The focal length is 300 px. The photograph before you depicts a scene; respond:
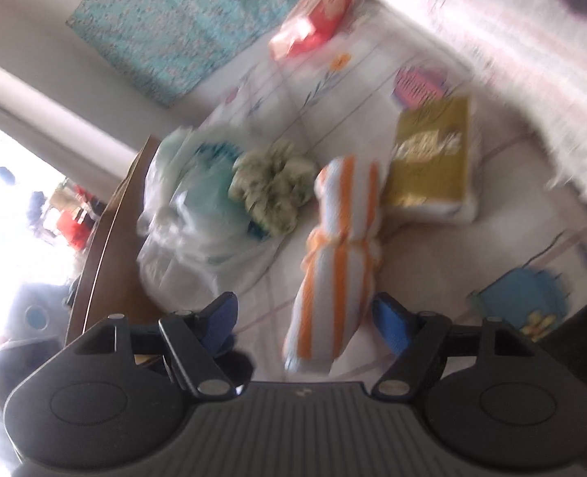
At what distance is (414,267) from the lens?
0.569 ft

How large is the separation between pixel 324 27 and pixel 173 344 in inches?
18.59

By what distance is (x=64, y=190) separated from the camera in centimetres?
257.9

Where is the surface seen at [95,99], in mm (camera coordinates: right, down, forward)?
(-1343, -915, 1577)

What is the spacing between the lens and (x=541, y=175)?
129 millimetres

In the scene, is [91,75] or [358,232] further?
[91,75]

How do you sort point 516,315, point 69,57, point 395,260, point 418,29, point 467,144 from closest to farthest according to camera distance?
point 516,315, point 467,144, point 395,260, point 418,29, point 69,57

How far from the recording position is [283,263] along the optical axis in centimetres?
25.7

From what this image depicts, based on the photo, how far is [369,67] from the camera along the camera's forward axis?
29.1 centimetres

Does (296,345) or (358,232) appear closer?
(296,345)

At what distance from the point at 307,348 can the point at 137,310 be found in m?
0.298

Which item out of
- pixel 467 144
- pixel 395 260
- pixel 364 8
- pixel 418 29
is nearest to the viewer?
pixel 467 144

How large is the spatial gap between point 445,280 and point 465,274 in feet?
0.042

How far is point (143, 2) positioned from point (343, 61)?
2003 mm

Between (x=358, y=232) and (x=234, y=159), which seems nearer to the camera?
(x=358, y=232)

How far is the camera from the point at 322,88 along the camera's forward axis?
34.7 cm

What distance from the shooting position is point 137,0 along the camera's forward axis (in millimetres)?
1359

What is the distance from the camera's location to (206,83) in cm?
196.0

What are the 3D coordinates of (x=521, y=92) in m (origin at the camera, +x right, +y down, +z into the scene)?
(0.141, -0.090, 0.133)

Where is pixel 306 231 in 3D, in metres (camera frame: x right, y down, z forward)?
(0.011, -0.006, 0.254)

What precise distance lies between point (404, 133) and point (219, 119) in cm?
54.5

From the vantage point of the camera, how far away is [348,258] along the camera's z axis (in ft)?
0.439

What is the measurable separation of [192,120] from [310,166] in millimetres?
2279
